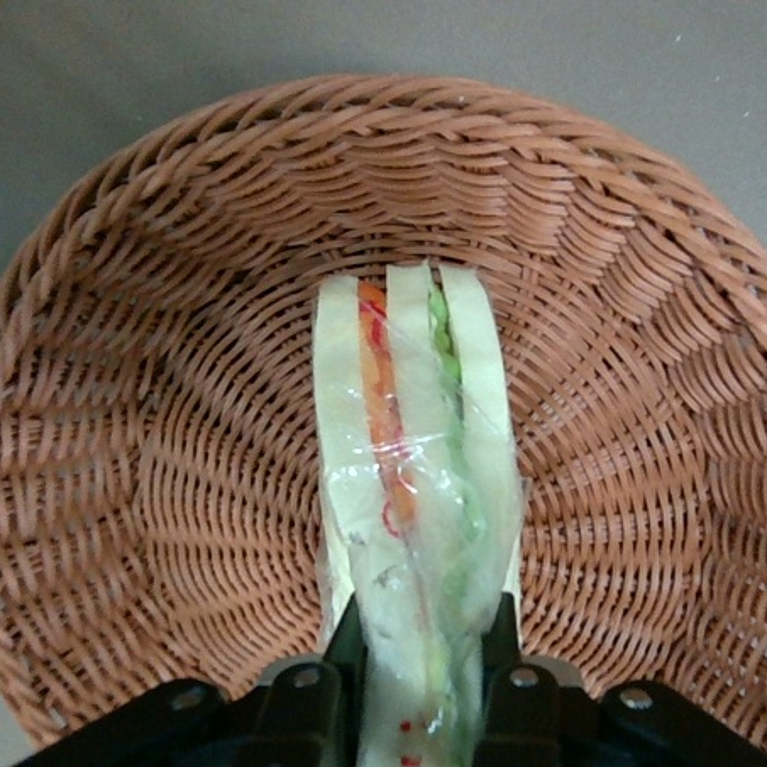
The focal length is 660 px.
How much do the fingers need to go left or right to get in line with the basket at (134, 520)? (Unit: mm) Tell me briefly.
124 millimetres left, more or less.
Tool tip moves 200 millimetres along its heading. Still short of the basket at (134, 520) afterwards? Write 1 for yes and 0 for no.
0
